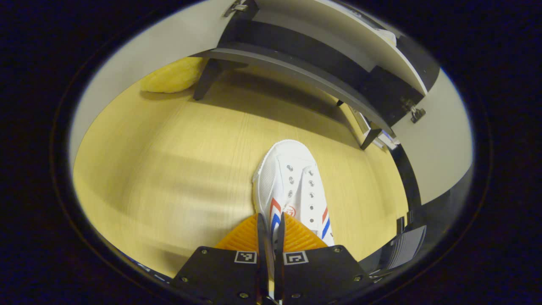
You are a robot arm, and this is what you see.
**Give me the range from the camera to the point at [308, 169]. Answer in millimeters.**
About 167 mm from the camera.

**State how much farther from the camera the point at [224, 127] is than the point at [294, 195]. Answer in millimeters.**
Roughly 54 mm.

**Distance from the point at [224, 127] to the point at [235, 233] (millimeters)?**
I get 164 mm.

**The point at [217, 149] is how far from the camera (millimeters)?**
Somewhere near 168 mm.

